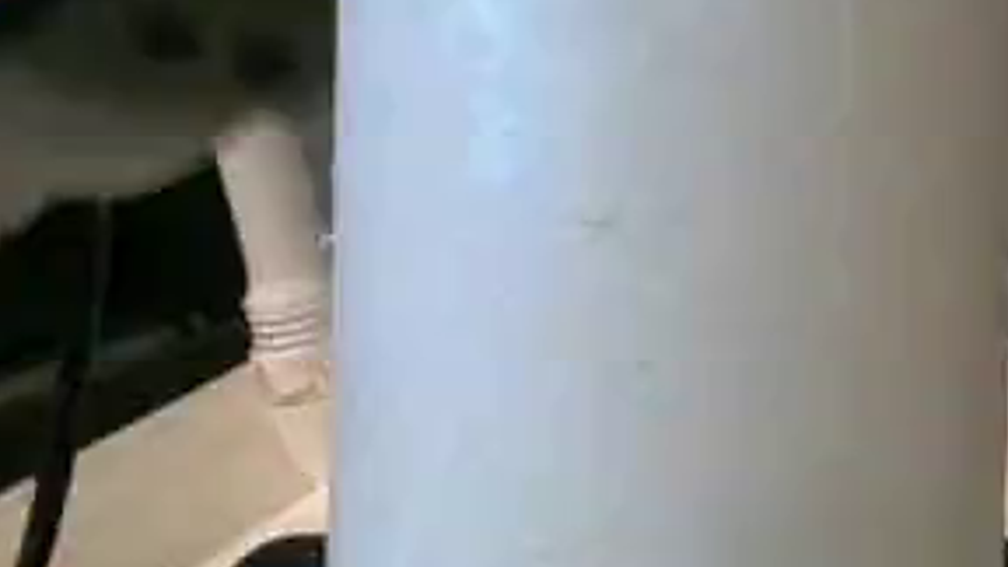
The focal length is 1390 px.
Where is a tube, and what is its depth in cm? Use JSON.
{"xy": [677, 1], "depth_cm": 7.0}
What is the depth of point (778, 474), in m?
0.071
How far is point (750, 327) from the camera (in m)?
0.071
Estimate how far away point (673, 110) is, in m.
0.070
